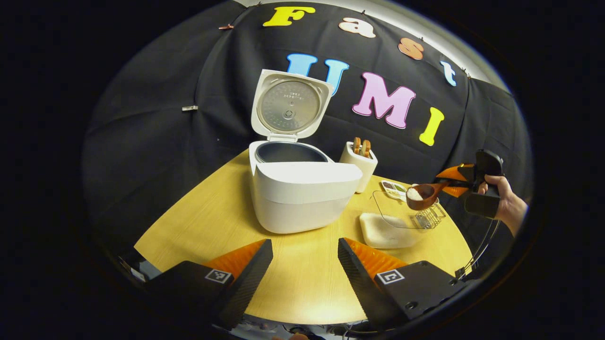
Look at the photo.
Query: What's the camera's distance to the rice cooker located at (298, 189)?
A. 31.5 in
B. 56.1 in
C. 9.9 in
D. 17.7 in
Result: C
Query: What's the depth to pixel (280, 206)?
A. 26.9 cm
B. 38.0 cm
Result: A
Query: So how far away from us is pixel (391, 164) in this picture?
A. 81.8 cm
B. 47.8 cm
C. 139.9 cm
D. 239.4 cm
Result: A
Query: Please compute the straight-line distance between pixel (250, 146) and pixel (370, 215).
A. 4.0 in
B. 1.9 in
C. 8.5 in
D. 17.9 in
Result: D
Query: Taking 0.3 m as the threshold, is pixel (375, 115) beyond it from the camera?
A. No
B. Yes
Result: B
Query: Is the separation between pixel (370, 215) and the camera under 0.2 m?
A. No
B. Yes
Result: A
